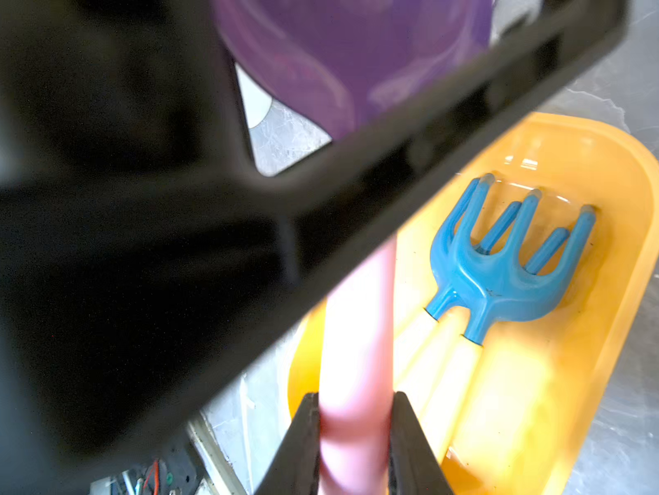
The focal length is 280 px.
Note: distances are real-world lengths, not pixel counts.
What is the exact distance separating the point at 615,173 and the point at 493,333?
4.56 inches

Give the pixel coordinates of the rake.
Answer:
(356,343)

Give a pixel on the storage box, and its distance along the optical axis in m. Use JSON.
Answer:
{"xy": [655, 223], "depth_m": 0.119}

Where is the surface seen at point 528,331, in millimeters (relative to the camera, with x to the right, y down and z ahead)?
(139, 54, 184)

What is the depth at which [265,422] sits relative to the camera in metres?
0.285

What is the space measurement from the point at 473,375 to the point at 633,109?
212mm

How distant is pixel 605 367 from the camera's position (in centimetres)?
12.0

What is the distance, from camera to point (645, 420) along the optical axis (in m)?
0.147

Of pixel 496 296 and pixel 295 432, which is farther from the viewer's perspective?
pixel 496 296

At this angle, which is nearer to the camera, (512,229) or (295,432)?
(295,432)

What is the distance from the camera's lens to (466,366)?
19.1cm

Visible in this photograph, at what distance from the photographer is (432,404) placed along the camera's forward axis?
0.643 feet

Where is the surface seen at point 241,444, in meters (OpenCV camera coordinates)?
(-0.090, 0.191, 0.295)

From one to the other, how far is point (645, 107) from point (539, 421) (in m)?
0.215

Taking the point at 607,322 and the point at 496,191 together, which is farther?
the point at 496,191

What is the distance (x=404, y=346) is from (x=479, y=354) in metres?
0.057

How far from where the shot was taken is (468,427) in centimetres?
18.9

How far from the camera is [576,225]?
16.6 cm

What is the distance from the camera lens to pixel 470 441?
187mm
